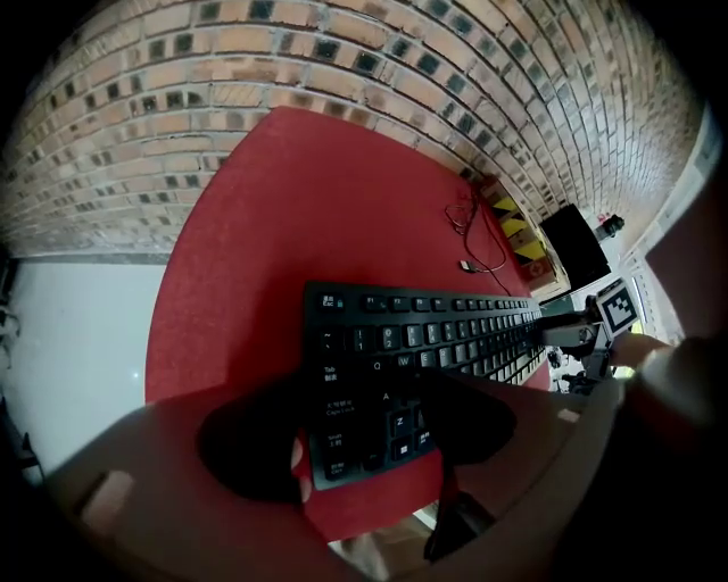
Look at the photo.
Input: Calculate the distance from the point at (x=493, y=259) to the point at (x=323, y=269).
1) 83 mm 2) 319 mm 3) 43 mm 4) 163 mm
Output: 2) 319 mm
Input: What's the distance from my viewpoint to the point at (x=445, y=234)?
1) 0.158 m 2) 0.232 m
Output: 2) 0.232 m
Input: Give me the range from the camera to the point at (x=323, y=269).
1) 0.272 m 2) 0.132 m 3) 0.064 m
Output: 2) 0.132 m
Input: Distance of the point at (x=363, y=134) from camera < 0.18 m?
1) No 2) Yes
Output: 1) No
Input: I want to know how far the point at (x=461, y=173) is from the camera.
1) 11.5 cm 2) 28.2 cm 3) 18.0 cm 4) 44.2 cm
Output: 4) 44.2 cm
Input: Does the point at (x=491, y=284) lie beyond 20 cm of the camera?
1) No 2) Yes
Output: 2) Yes
